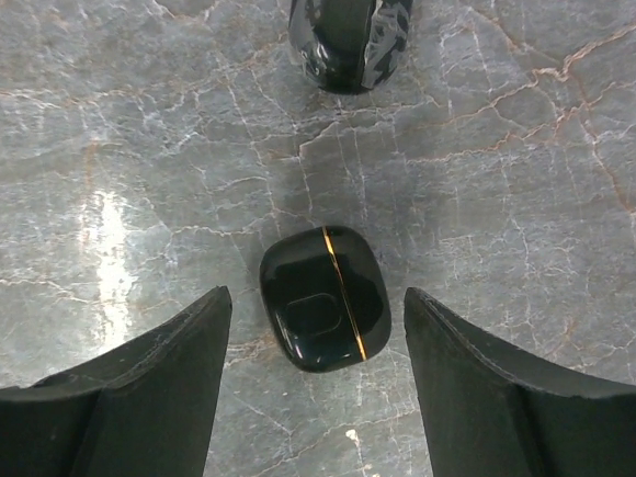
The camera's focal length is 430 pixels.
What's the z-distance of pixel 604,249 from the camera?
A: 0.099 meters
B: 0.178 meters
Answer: B: 0.178 meters
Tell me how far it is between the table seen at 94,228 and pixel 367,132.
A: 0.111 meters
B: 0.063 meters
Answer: A: 0.111 meters
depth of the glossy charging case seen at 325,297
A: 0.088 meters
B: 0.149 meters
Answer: B: 0.149 meters
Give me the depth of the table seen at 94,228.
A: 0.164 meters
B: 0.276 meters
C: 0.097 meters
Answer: A: 0.164 meters
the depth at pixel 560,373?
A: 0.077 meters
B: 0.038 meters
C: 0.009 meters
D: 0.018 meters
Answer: A: 0.077 meters
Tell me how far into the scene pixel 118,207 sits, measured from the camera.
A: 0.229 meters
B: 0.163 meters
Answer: B: 0.163 meters
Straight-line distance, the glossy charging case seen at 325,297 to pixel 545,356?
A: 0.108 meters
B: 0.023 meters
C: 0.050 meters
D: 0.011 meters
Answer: A: 0.108 meters
